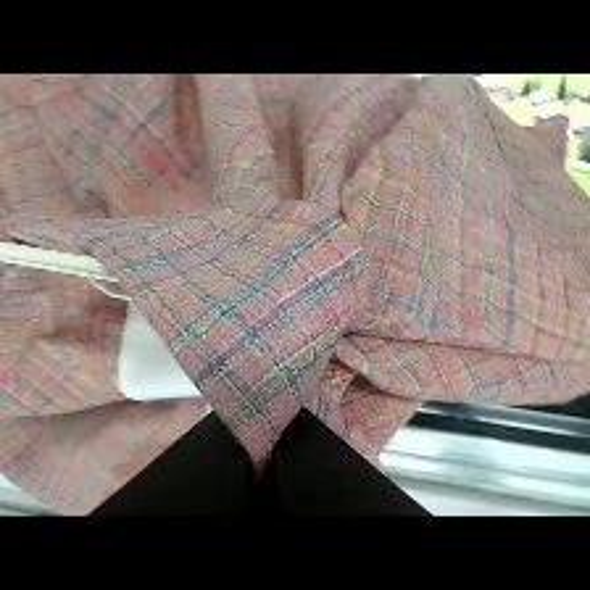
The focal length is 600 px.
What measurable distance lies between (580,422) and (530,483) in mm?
55

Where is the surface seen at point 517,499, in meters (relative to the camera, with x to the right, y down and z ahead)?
(0.186, 0.122, 0.430)

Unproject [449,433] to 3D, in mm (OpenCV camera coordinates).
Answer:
(139, 76, 434)

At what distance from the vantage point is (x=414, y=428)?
437mm

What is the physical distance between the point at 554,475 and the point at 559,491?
0.48 inches

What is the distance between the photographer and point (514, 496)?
0.43m

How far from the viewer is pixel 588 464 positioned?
41.7 cm

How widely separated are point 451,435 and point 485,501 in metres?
0.05

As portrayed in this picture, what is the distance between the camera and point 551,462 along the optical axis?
1.383 feet

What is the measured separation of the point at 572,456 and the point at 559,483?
0.02 m

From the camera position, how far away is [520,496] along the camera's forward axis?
1.410ft

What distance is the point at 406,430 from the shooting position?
0.44m

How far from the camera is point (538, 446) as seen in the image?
42.2cm

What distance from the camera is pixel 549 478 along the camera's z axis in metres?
0.42

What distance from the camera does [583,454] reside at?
0.42 metres

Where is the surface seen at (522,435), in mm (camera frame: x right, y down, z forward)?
(186, 76, 422)
